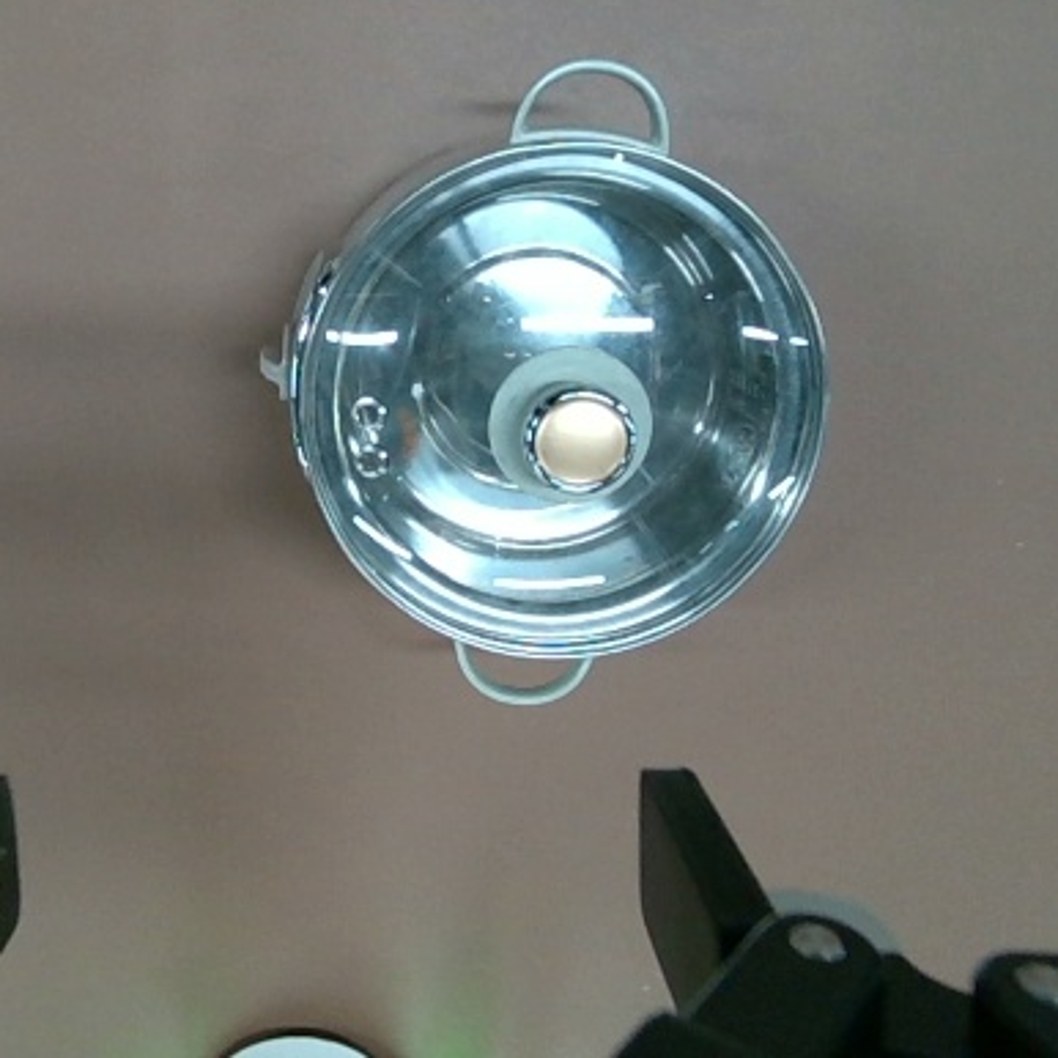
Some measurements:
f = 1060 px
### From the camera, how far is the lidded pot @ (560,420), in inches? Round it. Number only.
17

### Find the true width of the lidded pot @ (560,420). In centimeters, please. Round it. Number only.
24

